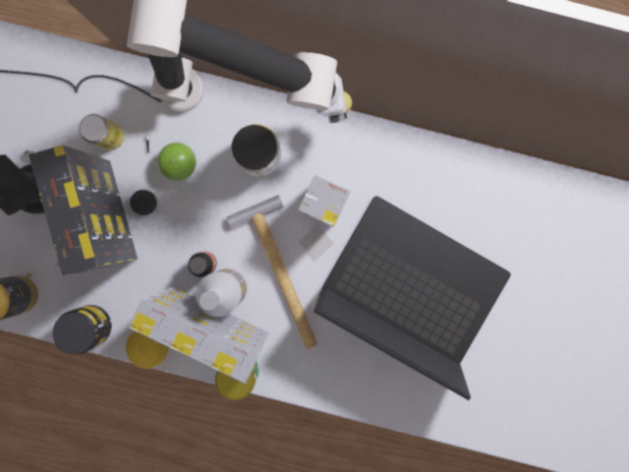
> Depth-wise, which is further back, the bottle at (221, 291) or the laptop at (412, 293)?
A. the laptop
B. the bottle
A. the laptop
> I'd like the distance from the camera to the jar at (82, 329).
A. 0.24 m
B. 1.47 m
C. 0.80 m
D. 0.44 m
B. 1.47 m
> does the surface at (280, 467) sit closer to the lens than the surface at (51, 65) does
A. No
B. Yes
A. No
